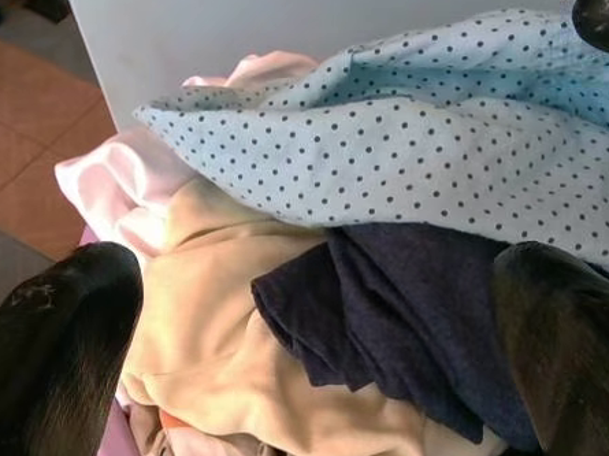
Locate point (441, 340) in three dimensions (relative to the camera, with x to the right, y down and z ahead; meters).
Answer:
(0.047, 0.039, 0.193)

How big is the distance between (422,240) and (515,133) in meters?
0.048

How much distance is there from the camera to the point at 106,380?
0.278 feet

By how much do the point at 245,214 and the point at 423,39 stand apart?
0.103 m

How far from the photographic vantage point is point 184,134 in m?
0.212

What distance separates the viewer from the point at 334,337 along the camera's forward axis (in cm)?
20.4

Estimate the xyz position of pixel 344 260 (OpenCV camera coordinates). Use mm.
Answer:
(15, 13, 209)

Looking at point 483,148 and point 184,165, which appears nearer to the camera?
point 483,148

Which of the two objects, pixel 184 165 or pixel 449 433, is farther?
pixel 184 165

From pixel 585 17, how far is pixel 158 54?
0.995ft

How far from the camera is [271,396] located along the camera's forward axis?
0.205 metres

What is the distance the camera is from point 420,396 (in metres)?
0.198

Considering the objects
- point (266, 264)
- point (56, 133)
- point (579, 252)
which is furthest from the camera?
point (56, 133)

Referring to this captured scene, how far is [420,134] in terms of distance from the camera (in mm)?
189

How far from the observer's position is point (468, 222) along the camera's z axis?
0.187m

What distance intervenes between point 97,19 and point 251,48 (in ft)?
0.350

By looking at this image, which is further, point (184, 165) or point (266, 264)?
point (184, 165)

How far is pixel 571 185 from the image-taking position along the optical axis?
0.193m

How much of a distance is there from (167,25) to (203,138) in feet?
0.689

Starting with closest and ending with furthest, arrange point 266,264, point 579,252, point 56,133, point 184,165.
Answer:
point 579,252, point 266,264, point 184,165, point 56,133

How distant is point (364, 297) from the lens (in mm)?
202

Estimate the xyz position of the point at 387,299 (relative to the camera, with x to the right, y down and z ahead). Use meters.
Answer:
(0.030, 0.026, 0.200)
